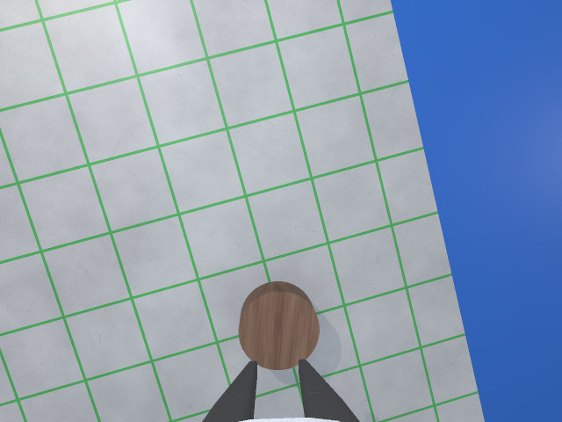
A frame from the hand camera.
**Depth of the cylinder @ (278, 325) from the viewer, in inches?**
roughly 7.8 inches

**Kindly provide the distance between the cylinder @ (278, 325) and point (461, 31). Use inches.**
roughly 8.5 inches

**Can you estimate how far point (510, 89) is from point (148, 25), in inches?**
roughly 9.0 inches

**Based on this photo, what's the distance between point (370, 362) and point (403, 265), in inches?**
roughly 2.7 inches

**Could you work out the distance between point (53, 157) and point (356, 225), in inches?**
roughly 7.5 inches

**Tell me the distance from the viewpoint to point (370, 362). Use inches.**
roughly 8.9 inches

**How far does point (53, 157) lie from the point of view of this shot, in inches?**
roughly 7.9 inches

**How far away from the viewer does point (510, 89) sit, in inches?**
roughly 8.5 inches

